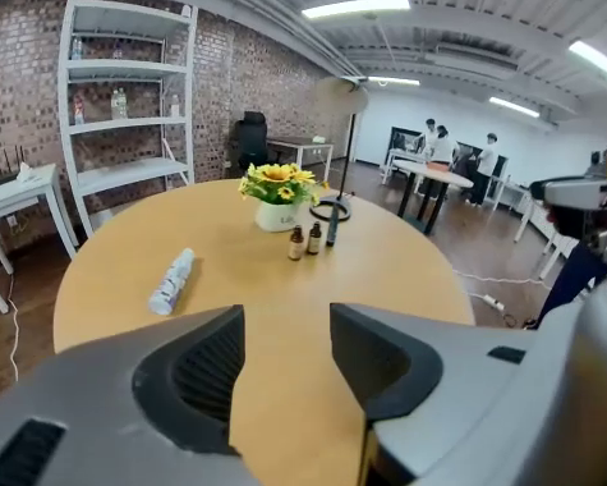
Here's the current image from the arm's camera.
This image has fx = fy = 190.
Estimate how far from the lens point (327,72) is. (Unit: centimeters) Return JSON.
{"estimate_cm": 341.6}
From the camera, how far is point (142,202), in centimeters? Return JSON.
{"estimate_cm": 53.6}
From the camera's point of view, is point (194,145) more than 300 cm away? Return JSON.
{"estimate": false}
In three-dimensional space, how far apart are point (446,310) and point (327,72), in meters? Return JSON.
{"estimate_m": 5.088}
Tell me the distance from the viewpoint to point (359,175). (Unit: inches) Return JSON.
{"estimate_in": 171.9}
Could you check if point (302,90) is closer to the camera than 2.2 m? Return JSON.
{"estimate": false}
